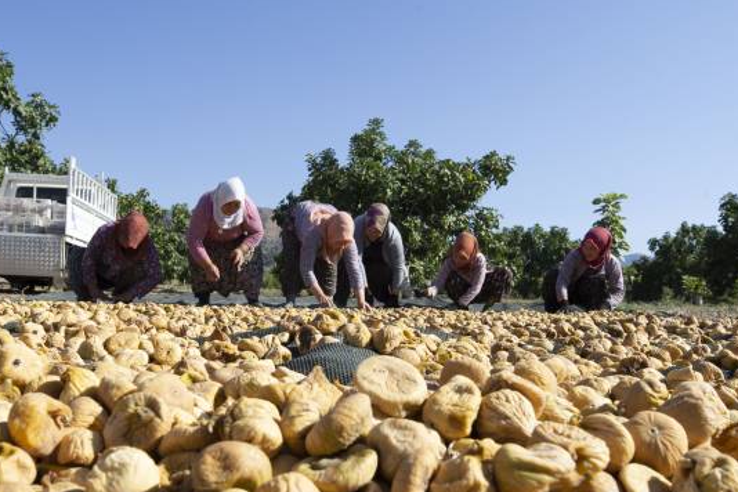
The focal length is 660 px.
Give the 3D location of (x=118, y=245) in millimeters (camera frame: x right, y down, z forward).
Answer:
(-3784, 24, 9875)

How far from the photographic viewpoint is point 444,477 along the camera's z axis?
177 centimetres

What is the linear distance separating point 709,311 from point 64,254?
39.9 ft

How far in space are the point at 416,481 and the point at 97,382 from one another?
4.67 feet

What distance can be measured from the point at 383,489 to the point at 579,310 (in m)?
9.12

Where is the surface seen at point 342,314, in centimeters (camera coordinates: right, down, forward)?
(-26, 65, 604)

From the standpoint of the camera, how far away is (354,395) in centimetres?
208

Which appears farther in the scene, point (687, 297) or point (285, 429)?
point (687, 297)

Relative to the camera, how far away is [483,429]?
2131mm

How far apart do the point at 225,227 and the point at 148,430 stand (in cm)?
803

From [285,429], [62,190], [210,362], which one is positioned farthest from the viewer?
[62,190]

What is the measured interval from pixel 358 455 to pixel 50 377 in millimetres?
1531

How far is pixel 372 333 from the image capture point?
433 centimetres

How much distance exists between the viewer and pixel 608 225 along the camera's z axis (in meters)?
28.2

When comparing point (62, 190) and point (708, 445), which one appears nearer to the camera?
point (708, 445)

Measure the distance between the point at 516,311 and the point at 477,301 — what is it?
259 inches

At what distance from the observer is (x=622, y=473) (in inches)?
75.3

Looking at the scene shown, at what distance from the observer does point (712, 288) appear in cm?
3465

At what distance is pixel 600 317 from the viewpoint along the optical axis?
24.3ft

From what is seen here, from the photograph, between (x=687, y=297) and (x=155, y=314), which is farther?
(x=687, y=297)

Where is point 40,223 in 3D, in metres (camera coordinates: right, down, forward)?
(-7.05, -0.44, 14.05)

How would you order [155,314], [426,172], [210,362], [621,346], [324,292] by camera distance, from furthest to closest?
[426,172], [324,292], [155,314], [621,346], [210,362]

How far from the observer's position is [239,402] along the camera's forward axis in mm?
2083
